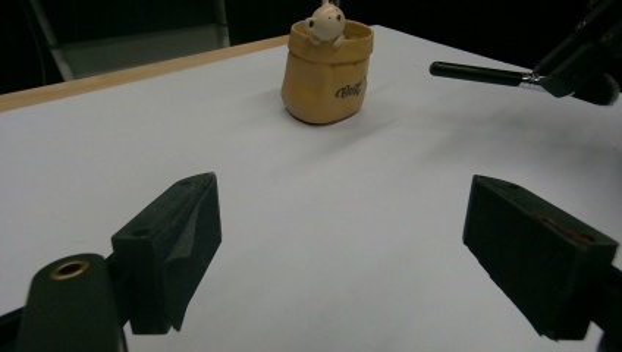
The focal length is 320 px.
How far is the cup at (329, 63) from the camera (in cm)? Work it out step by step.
Physical span ≈ 7.4 cm
Edge pixels: (287, 56), (367, 70)
Apparent span = √((367 - 287)² + (70 - 56)²) = 81 px
Depth = focal length · physical span / apparent span = 320 · 7.4 / 81 = 29.2 cm
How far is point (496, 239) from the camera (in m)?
0.084
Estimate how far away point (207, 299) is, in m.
0.164
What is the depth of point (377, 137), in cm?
29.5
